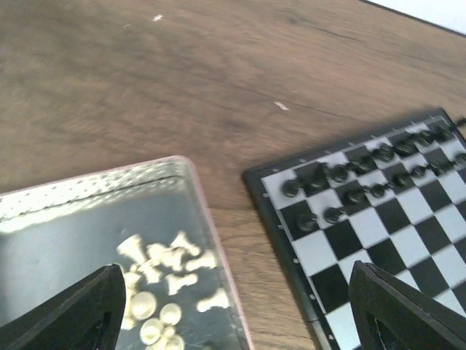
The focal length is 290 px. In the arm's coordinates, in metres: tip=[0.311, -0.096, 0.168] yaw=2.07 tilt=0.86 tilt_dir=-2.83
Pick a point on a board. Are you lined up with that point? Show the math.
Board: pixel (408, 231)
Where the gripper would land if it went straight down: (199, 292)
Offset right in the image ≈ 0.202 m
Offset up in the image ≈ 0.054 m
Image right, in the arm's axes = (cos(yaw), sin(yaw)) = (cos(2.07), sin(2.07)) = (-0.479, 0.878)
Image up, in the arm's axes = (-sin(yaw), cos(yaw)) = (-0.878, -0.479)
Move = offset right × image right + offset up × image up = 0.202 × (-0.479, 0.878) + 0.054 × (-0.878, -0.479) = (-0.144, 0.151) m
Target = tip + move = (0.311, -0.096) + (-0.144, 0.151) = (0.167, 0.055) m
Length of the move = √((-0.144)² + 0.151²) = 0.209 m
Lined up (within 0.02 m)? 0.209 ≥ 0.02, so no
